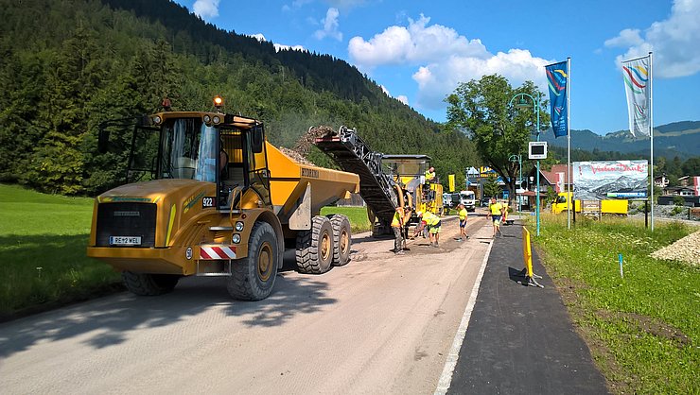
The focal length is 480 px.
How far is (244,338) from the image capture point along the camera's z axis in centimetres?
602

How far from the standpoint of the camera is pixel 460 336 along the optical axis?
6145mm

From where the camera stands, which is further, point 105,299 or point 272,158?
point 272,158

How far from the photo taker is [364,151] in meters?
15.2

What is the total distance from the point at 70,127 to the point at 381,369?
66.6 metres

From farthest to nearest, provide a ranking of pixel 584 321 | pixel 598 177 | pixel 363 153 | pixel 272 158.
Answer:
pixel 598 177, pixel 363 153, pixel 272 158, pixel 584 321

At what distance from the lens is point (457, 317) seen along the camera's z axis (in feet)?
23.4

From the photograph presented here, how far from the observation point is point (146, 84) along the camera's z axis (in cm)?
5806

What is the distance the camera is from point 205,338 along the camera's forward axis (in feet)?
19.7

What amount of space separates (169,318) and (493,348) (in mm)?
4428

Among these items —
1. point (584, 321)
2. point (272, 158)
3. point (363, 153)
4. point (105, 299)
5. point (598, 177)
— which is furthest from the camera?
point (598, 177)

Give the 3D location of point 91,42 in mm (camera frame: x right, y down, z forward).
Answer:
(-36817, -22009, 68812)

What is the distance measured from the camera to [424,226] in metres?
18.4

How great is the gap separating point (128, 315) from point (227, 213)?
205cm

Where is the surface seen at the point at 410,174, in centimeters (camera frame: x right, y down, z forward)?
(266, -103, 2145)

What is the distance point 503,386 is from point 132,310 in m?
5.52

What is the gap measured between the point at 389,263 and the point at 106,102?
5363cm

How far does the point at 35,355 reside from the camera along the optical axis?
17.5 feet

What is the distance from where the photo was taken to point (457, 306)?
7.86 meters

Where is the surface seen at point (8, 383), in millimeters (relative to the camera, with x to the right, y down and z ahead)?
(-3235, 1758, 4574)

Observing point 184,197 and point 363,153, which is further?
point 363,153

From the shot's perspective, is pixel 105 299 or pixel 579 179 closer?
pixel 105 299

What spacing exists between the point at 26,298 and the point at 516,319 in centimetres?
748
